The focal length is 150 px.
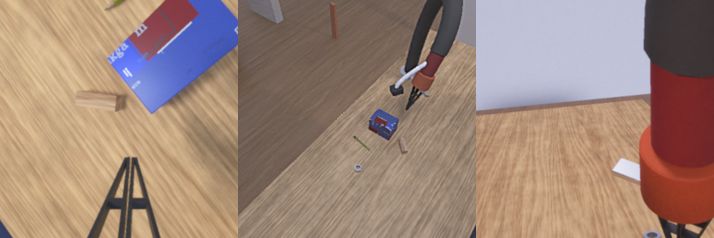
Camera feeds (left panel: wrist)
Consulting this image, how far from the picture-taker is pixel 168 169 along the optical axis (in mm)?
213

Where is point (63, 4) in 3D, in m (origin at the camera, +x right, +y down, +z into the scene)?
(-0.077, -0.168, 0.228)

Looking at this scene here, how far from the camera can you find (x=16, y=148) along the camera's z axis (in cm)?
31.3

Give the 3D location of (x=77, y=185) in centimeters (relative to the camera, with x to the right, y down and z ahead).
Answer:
(-6.4, 11.1, 27.8)

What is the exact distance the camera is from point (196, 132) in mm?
189

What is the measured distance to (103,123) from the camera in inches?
9.40

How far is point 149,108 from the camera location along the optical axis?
13.2 cm

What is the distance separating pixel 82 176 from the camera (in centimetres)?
27.1

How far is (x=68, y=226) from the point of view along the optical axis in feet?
0.989

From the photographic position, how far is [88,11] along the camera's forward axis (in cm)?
21.6

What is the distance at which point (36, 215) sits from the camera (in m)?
0.326
